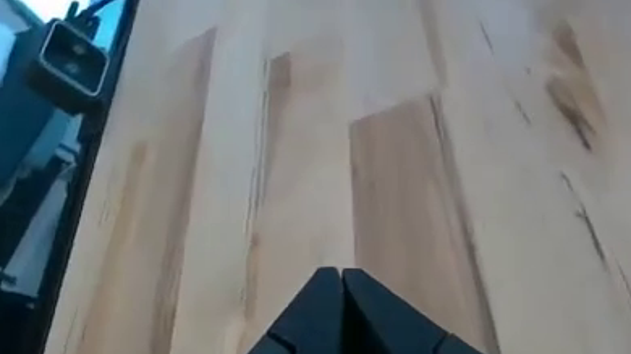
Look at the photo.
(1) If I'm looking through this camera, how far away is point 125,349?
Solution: about 226 mm
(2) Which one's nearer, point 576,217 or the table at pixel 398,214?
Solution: point 576,217
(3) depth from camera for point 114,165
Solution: about 313 mm
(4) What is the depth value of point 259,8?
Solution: about 309 mm
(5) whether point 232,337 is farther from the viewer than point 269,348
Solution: yes
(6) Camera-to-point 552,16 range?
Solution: about 191 mm
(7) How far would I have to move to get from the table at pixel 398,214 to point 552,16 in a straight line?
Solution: about 89 mm
